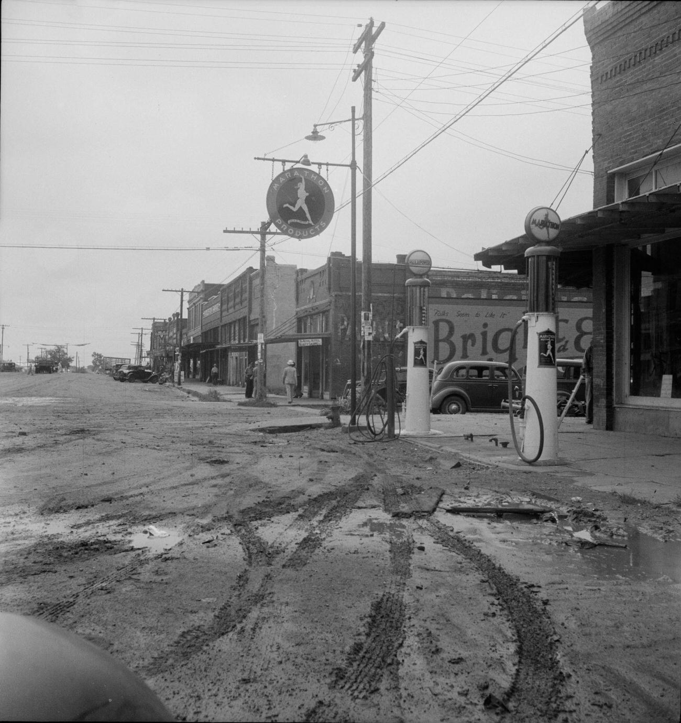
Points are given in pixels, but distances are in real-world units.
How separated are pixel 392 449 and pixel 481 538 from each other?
636 cm

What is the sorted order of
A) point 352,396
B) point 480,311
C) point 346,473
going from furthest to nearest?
1. point 480,311
2. point 352,396
3. point 346,473

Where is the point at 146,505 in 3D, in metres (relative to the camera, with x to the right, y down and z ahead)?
(-1.92, 1.42, 6.91)

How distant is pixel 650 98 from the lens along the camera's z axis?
1206 centimetres

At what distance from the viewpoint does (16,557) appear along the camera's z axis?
5043mm

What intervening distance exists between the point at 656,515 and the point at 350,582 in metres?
3.49

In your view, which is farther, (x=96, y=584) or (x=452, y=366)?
(x=452, y=366)

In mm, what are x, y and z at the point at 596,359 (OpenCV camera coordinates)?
(4934, -40, 13461)

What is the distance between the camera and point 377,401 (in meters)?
14.2

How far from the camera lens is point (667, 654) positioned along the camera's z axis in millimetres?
3404

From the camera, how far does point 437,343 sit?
32.7 metres

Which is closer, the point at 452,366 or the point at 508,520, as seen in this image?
the point at 508,520

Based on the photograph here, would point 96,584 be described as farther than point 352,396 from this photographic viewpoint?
No

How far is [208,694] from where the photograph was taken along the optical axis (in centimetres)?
291

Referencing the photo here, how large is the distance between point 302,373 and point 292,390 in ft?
22.9

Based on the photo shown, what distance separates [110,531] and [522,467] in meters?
5.51

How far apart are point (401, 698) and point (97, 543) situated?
329 centimetres

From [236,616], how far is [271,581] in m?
0.67

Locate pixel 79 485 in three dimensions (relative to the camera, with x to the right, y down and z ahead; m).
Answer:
(-3.02, 1.43, 8.08)

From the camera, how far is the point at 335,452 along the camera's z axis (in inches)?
446

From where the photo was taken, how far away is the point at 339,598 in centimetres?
413

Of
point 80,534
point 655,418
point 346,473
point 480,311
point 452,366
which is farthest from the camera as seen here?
point 480,311

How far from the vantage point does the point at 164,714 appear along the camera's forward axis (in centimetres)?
149
